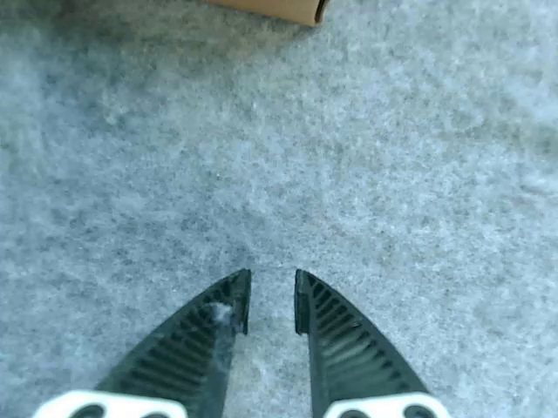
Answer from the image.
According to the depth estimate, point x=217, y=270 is 5.1 inches from the camera.
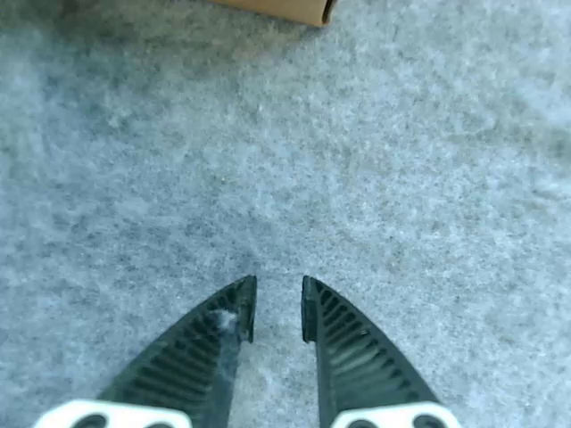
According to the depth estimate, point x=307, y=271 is 5.2 inches from the camera.
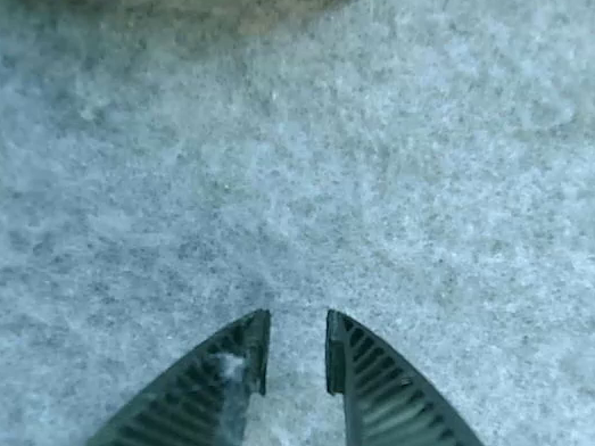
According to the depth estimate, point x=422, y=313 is 5.2 inches from the camera.
